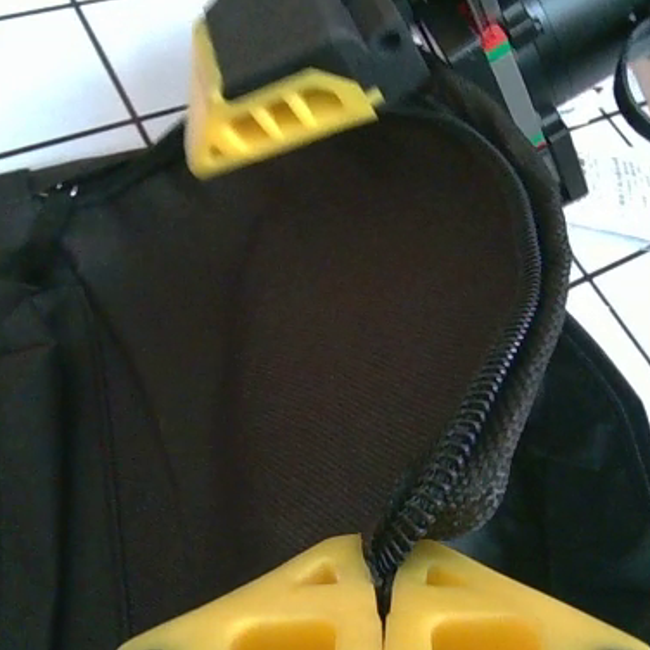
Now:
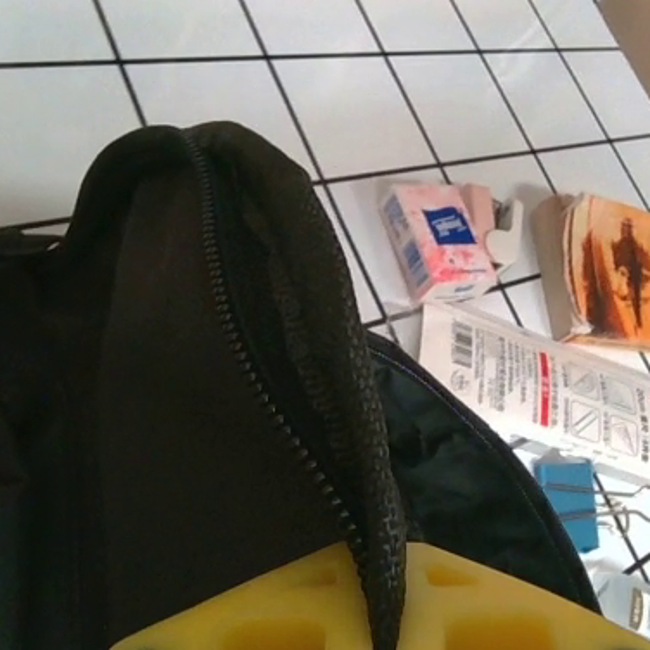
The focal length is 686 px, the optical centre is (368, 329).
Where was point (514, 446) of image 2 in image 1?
[644, 252]
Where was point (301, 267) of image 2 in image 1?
moved
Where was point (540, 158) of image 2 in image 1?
hidden
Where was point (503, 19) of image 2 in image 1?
out of view
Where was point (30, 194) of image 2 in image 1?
[170, 86]
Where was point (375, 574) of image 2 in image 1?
on the gripper
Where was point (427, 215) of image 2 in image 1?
hidden
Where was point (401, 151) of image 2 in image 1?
hidden
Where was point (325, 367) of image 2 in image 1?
moved
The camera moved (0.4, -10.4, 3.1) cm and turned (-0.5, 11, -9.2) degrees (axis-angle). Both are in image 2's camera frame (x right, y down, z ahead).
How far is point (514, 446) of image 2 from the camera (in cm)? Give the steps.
In image 1: (644, 252)
Lens distortion: small
With the camera's turn undone = (644, 252) rotated by (0.5, -11, 9.2) degrees = (509, 283)
Shift in y = 283 - 446 = -163 px
Pixels from centre = 283 - 329 = -46 px
Depth = (focal length · move down - pixels from centre · move ahead) / shift = (686 · (-10.4) - (-46) · 3.1) / (-163) = (-7134.4 - (-142.6)) / (-163) = -6991.8 / (-163) = 42.9 cm
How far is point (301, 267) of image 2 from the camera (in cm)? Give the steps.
In image 1: it moved, so can't triangulate
Depth by eye ≈ 8.7 cm
